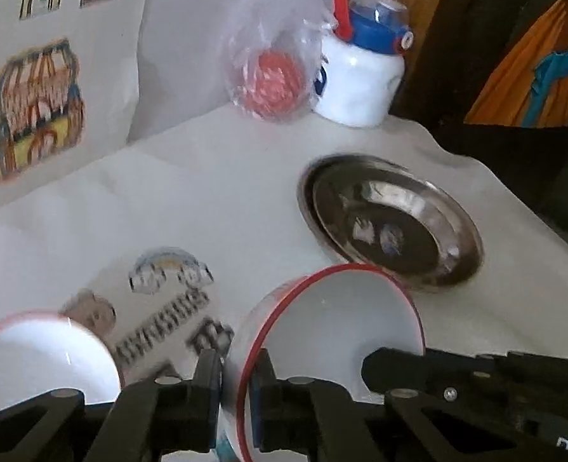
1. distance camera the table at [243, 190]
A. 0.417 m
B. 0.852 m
A.
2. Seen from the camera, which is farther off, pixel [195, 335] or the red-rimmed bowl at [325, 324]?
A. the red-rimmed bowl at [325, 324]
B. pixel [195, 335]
B.
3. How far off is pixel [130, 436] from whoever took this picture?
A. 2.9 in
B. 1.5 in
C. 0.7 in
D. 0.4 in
A.
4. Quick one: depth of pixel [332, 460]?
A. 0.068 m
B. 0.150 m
A.
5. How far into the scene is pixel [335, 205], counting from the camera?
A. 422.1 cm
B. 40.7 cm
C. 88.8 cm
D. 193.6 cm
B.
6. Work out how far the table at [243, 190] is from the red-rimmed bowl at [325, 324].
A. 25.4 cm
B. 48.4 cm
A.
